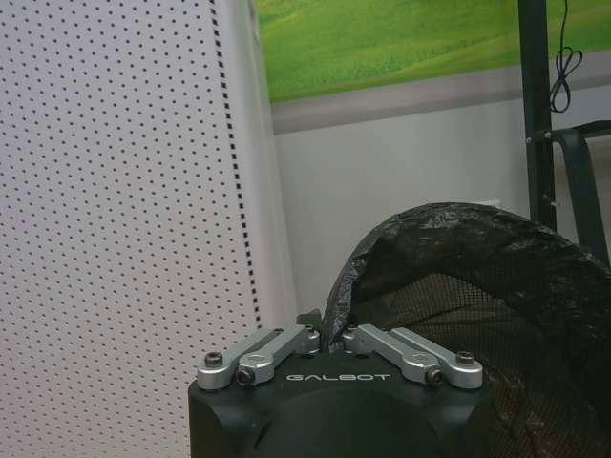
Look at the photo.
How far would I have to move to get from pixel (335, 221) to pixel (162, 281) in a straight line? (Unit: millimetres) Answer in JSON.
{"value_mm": 584}

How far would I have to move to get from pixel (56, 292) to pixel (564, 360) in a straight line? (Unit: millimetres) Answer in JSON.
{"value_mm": 632}

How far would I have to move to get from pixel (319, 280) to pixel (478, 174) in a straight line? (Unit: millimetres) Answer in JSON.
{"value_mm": 517}

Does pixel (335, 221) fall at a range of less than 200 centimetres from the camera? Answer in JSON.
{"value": true}

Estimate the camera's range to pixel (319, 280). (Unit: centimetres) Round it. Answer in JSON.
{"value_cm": 107}

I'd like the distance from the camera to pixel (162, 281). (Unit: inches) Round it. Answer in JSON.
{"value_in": 22}

